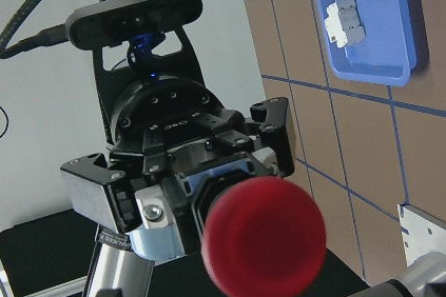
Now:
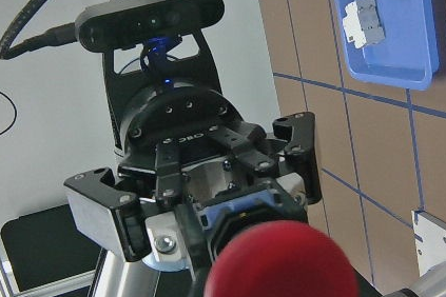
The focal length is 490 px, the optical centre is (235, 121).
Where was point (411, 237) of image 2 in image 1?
[398, 230]
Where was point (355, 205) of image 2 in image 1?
[345, 202]
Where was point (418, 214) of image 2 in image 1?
[403, 207]
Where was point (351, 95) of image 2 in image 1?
[336, 94]
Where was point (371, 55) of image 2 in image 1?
[353, 54]
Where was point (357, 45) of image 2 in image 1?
[340, 45]
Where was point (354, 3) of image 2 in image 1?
[335, 4]
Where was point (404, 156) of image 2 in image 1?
[388, 151]
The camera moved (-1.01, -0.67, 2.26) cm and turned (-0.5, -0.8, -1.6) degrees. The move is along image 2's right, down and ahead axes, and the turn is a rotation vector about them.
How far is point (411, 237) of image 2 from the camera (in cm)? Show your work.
Match in image 1: (398, 230)
Lens distortion: small
Without the rotation = (398, 230) rotated by (0.5, 0.8, 1.6) degrees = (402, 231)
Disparity in x = 402 - 411 = -9 px, too small to triangulate
Estimated depth ~ 91.5 cm
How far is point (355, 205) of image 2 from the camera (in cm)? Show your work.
Match in image 1: (345, 202)
Lens distortion: small
Without the rotation = (345, 202) rotated by (0.5, 0.8, 1.6) degrees = (350, 201)
Disparity in x = 350 - 355 = -5 px, too small to triangulate
Estimated depth ~ 113.3 cm
